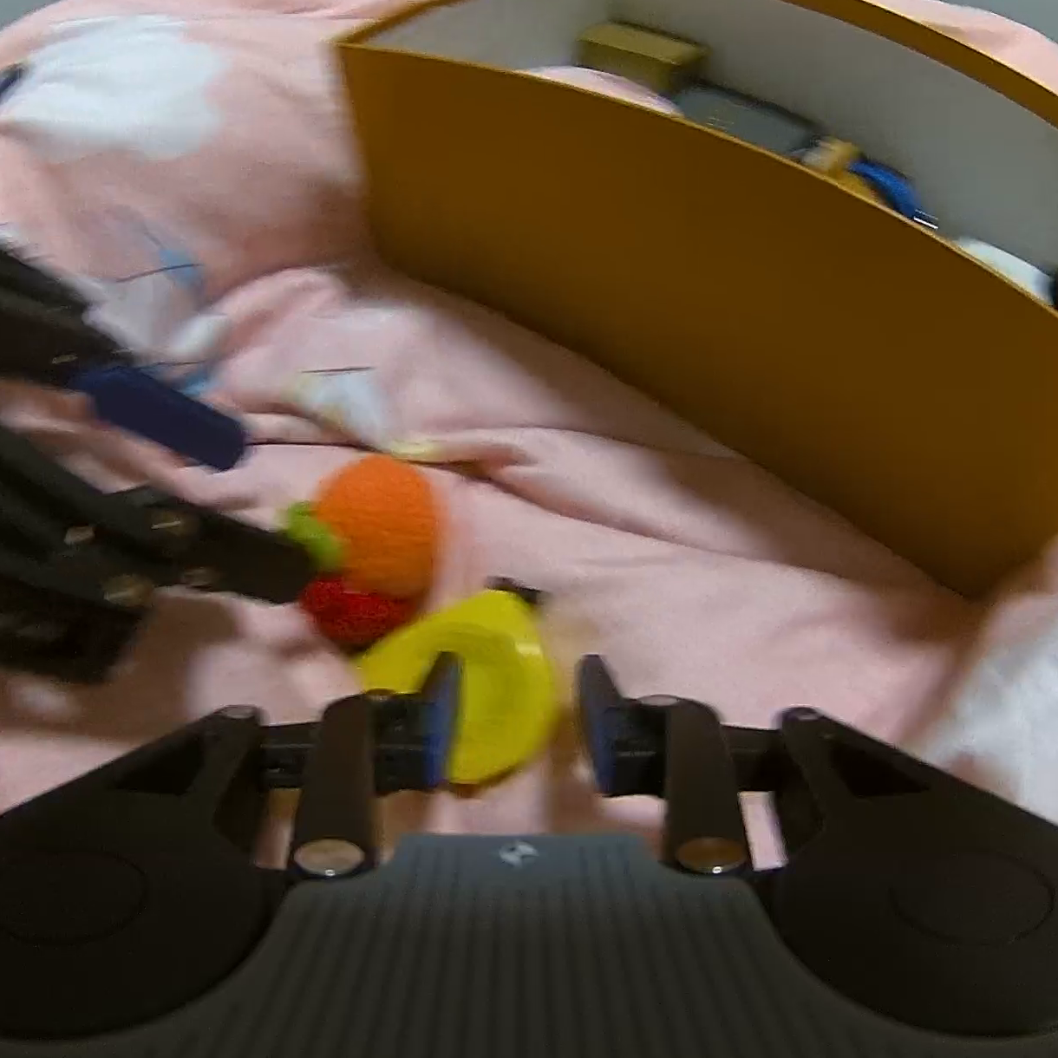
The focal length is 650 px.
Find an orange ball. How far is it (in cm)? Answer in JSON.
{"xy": [381, 504], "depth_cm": 17.0}
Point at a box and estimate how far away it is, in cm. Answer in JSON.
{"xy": [785, 312], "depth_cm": 16.3}
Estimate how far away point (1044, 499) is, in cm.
14.0
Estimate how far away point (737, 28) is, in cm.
26.4
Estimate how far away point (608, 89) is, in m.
0.245
